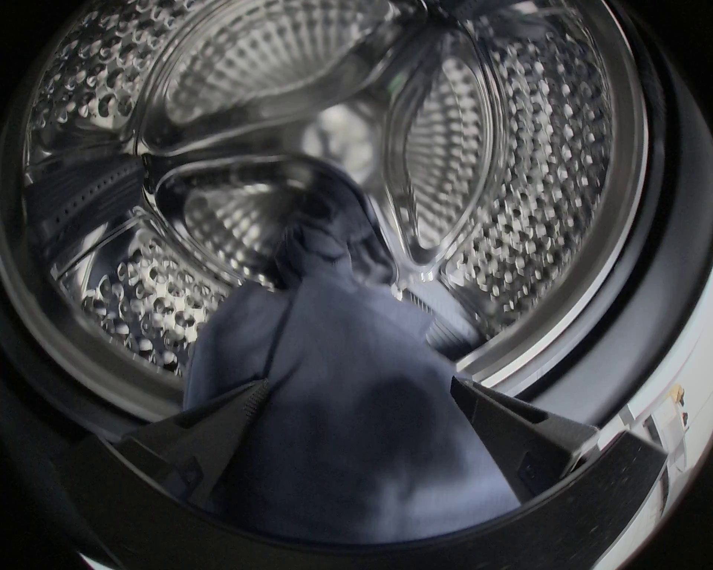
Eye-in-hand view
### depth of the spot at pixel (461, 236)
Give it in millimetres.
It's 300 millimetres away.

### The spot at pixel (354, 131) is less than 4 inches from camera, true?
No

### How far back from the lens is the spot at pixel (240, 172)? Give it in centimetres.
Looks like 17.7 centimetres.

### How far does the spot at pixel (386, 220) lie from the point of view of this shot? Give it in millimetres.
250 millimetres from the camera.

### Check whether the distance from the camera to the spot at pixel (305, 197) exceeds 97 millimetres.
Yes

